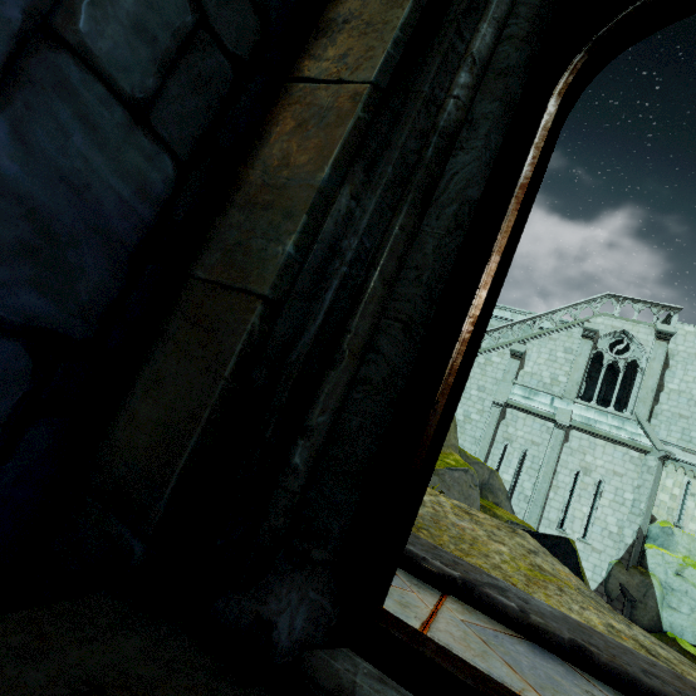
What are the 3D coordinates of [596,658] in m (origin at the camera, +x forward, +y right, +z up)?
(2.24, 1.36, -1.71)

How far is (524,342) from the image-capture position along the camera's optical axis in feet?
77.6

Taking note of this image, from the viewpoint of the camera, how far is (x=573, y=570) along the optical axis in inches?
275

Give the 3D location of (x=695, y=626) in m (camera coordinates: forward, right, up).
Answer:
(15.69, 13.32, -10.68)

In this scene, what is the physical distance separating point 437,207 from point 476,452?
21826mm

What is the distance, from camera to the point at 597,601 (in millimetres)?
4410

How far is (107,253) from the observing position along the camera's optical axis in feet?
3.33

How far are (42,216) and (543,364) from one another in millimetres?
25036

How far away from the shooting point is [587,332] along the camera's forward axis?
22014 mm

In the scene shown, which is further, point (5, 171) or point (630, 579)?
point (630, 579)

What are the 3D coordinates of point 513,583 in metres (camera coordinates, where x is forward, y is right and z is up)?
(3.90, 1.58, -2.26)

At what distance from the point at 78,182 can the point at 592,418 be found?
78.1ft

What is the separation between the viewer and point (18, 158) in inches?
31.7

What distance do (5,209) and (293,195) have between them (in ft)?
2.13

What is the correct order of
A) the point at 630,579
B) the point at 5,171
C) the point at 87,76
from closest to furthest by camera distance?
the point at 5,171
the point at 87,76
the point at 630,579

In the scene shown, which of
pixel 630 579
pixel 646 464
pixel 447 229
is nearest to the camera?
pixel 447 229

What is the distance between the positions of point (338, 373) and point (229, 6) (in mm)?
1071

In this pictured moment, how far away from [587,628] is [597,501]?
66.1ft

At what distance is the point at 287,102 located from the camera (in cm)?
128

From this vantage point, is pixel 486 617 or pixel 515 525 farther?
pixel 515 525

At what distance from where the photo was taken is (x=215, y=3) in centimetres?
108

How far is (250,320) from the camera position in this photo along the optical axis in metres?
1.03
